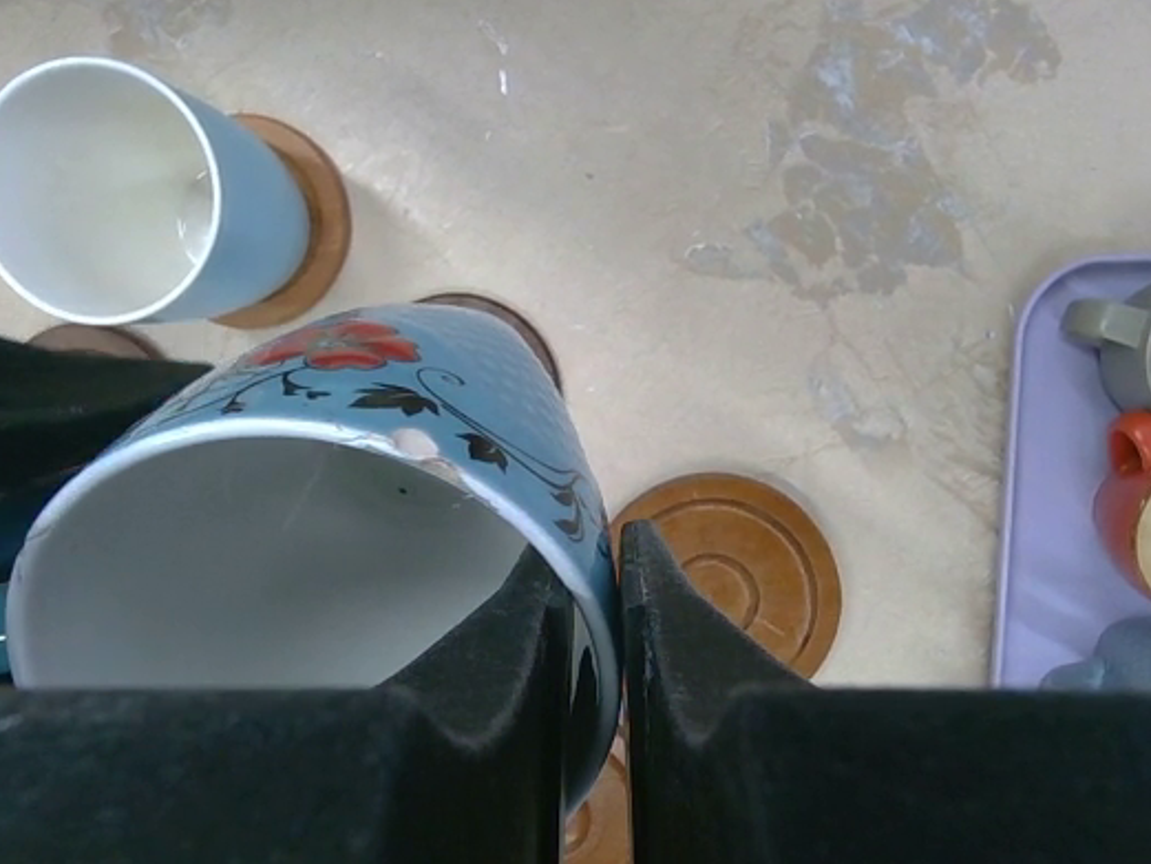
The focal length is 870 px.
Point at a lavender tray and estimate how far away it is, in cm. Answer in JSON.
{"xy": [1063, 591], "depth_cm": 37.3}
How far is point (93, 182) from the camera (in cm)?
31.8
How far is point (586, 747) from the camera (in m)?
0.114
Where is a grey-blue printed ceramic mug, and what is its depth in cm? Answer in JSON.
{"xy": [328, 502], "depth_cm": 18.4}
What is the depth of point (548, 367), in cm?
37.1
